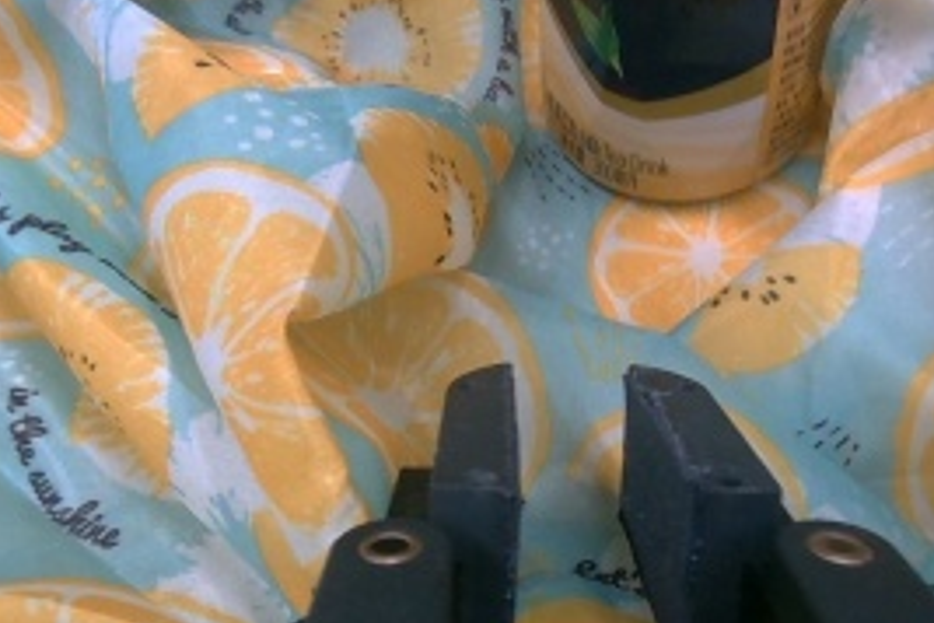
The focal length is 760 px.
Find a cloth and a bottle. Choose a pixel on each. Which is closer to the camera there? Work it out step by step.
Cloth: pixel (243, 215), depth ≈ 10.6 cm
Bottle: pixel (680, 57), depth ≈ 13.1 cm
Compare the depths: 10.6 < 13.1
Closer: cloth
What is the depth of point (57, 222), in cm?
11.8
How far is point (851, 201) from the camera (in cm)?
12.5
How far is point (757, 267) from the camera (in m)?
0.128
